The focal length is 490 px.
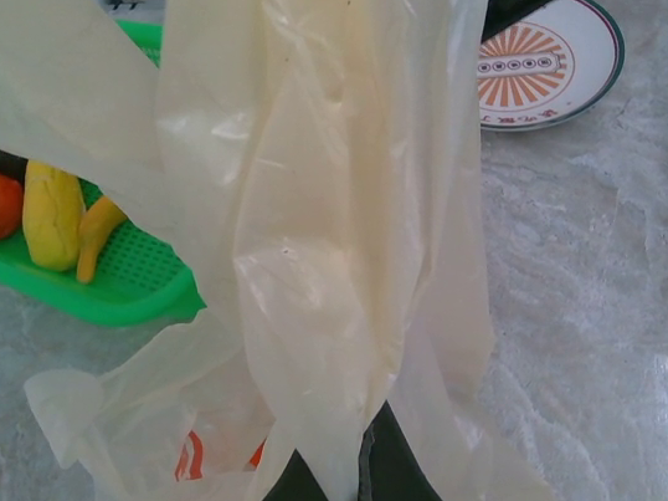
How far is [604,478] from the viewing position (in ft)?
0.99

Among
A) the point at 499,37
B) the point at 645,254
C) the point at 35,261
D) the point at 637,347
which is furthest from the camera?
the point at 499,37

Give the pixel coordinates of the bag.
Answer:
(323, 249)

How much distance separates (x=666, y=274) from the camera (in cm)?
35.1

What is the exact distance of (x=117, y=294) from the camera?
17.08 inches

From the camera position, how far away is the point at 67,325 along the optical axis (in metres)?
0.44

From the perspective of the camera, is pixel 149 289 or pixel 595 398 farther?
pixel 149 289

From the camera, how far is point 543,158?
41.6cm

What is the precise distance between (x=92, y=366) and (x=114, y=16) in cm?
51.7

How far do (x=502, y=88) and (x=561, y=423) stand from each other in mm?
298

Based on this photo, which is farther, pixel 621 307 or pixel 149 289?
pixel 149 289

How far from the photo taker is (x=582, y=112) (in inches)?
15.91

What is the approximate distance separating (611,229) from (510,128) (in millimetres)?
118

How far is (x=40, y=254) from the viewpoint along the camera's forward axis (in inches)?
17.09

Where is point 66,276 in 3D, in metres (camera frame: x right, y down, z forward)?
(-0.243, 0.023, 0.445)

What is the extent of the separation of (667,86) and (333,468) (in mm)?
500

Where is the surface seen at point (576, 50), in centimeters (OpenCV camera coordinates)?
(23.2, -19.1, 45.0)

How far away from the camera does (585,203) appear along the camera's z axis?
1.276 ft
